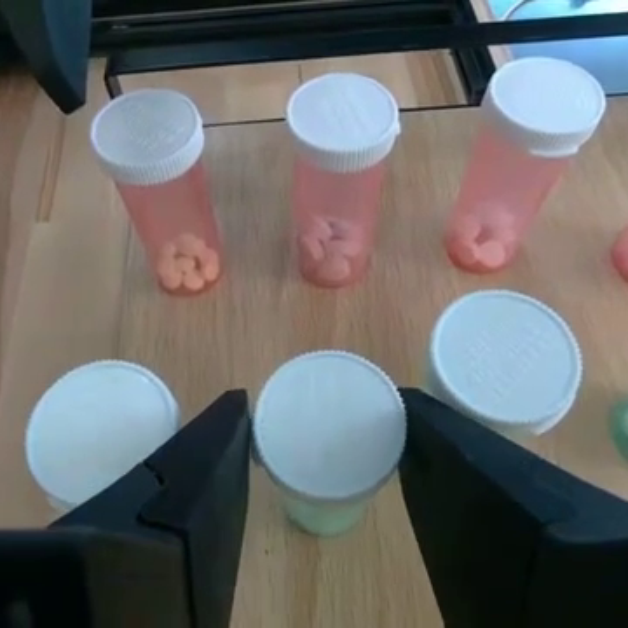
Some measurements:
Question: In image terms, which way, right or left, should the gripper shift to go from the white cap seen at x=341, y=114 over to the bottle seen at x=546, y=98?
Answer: Right.

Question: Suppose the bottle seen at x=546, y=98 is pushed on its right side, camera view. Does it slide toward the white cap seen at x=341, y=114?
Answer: Yes.

